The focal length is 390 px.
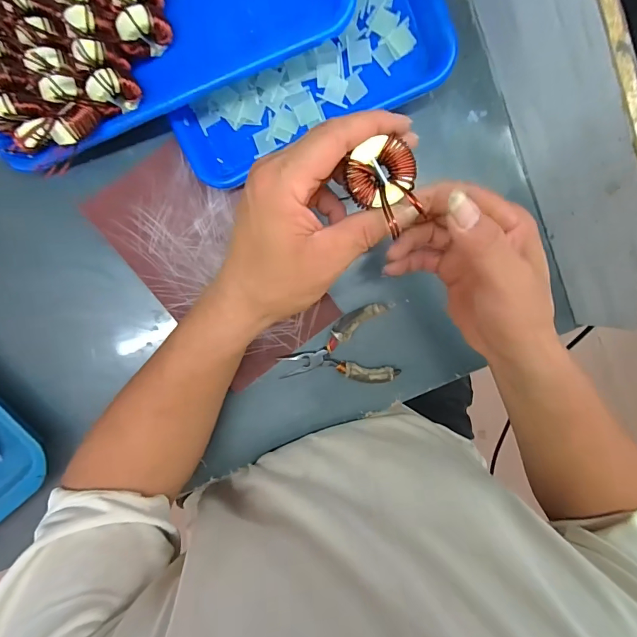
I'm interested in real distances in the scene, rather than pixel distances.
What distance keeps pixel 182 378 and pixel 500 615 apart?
9.46 inches

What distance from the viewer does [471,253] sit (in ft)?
0.787

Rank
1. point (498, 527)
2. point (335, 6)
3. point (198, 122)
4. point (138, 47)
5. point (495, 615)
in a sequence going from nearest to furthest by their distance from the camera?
1. point (495, 615)
2. point (498, 527)
3. point (335, 6)
4. point (138, 47)
5. point (198, 122)

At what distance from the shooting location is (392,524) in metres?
0.274

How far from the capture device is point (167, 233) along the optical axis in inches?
15.60

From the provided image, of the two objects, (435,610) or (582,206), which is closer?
(435,610)

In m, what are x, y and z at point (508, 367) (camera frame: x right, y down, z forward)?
(0.143, 0.038, 0.288)

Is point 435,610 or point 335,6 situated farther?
point 335,6

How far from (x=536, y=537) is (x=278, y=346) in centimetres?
27.1

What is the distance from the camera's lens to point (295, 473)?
358 mm

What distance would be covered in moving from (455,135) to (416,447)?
0.313m

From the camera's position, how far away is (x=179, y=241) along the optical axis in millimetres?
398

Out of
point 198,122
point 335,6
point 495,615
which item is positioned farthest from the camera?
point 198,122

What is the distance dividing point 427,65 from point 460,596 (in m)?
0.403

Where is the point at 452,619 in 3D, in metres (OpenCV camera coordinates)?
(0.072, 0.161, 0.197)

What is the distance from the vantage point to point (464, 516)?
10.60 inches

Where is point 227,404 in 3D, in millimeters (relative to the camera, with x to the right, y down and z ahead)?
(-94, 92, 411)

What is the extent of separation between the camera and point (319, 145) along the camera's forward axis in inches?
8.52

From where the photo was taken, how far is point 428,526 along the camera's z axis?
0.266 meters

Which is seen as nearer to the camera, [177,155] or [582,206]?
[582,206]

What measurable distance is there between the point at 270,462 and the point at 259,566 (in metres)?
0.141

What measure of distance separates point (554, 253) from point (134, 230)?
1.407 feet

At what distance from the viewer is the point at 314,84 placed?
1.215 feet
